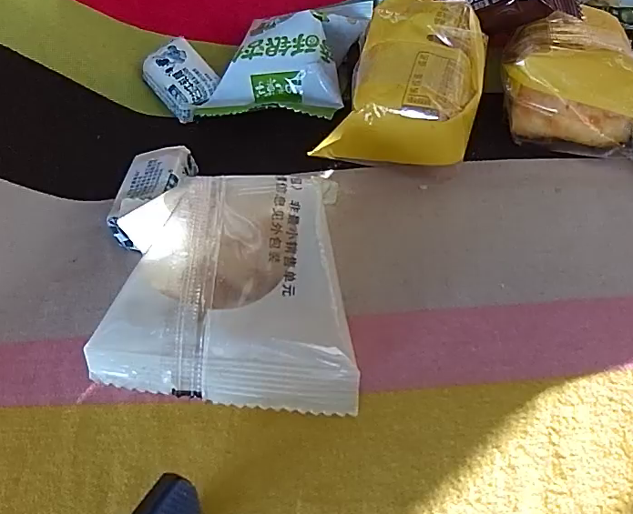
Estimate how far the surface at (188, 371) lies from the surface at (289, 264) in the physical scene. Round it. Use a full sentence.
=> The 3D distance between the surface at (289, 264) and the surface at (188, 371) comes to 3 cm.
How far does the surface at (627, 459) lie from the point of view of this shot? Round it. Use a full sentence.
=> The scene depth at the surface at (627, 459) is 10 cm.
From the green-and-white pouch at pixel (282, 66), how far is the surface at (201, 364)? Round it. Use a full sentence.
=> The straight-line distance between the green-and-white pouch at pixel (282, 66) and the surface at (201, 364) is 12 cm.
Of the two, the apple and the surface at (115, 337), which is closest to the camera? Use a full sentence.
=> The camera can't see the apple from here.
